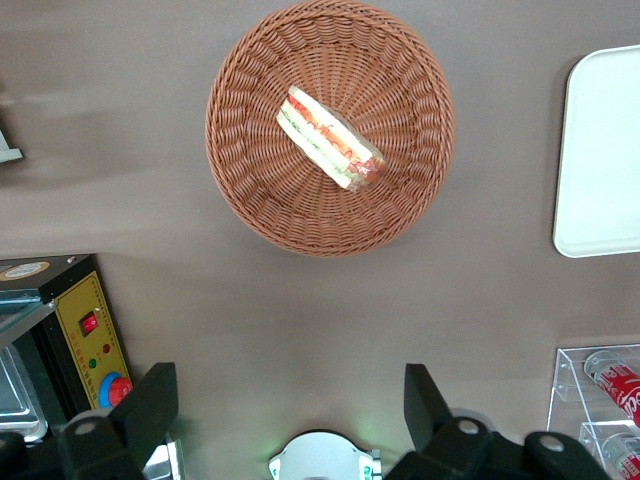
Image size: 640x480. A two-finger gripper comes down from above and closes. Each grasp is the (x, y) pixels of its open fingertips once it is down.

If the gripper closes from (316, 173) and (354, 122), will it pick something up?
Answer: Yes

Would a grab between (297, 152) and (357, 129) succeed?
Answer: No

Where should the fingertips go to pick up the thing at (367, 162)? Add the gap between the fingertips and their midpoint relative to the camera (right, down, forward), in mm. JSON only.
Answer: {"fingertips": [[316, 174], [352, 120]], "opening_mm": 69, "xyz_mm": [12, -104, 417]}

